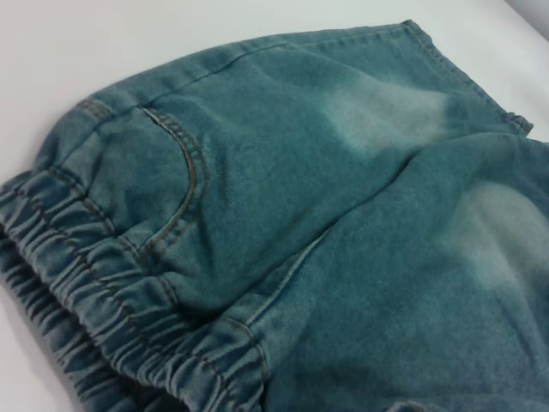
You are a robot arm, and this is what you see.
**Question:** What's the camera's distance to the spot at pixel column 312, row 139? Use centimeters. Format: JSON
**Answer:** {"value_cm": 34.8}

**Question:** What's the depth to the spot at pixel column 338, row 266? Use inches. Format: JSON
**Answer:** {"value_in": 10.7}

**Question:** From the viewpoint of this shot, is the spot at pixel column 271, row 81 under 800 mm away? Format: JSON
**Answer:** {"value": true}

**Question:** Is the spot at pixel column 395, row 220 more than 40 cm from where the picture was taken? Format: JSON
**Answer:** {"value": false}

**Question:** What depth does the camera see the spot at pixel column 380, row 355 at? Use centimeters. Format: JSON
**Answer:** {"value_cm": 26.4}

